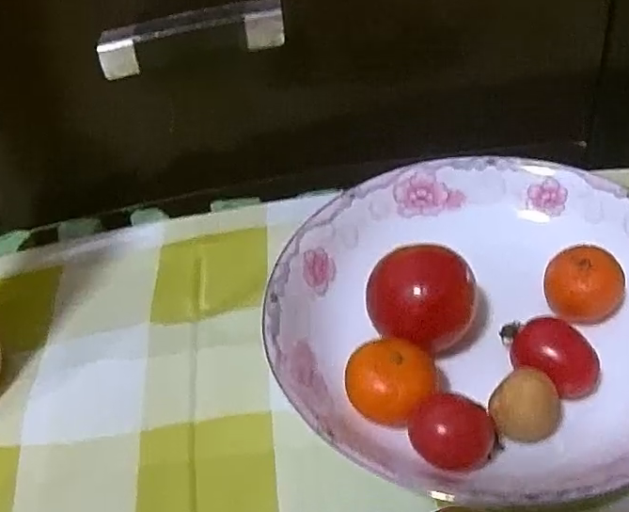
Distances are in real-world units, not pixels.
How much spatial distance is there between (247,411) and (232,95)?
0.581ft

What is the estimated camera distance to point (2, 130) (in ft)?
1.183

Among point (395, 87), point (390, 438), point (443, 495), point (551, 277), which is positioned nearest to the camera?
point (443, 495)

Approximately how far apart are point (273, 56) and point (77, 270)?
148mm

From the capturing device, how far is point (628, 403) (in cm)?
24.4

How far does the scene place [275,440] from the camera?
264 millimetres

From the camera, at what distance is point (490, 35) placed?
36.7 centimetres

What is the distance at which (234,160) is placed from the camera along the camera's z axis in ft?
1.306

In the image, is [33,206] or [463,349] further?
[33,206]

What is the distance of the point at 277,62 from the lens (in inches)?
14.36

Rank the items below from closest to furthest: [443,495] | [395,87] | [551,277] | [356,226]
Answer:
[443,495]
[551,277]
[356,226]
[395,87]

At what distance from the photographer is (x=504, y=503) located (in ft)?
0.649

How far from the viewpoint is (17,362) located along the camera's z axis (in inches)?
12.44

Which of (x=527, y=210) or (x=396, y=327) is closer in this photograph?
(x=396, y=327)

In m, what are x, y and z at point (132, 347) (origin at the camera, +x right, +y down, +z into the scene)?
(-0.084, 0.039, 0.311)

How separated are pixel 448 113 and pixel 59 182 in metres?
0.224

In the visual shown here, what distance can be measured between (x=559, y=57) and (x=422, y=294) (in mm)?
203

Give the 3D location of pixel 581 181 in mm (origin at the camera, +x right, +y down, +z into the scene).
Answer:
(122, -38, 311)

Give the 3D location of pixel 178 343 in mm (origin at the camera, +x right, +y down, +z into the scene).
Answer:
(-61, 37, 309)

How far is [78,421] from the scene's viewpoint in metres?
0.284

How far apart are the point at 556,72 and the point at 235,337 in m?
0.237

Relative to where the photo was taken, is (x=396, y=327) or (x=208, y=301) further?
(x=208, y=301)

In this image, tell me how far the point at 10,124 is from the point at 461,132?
0.257 m
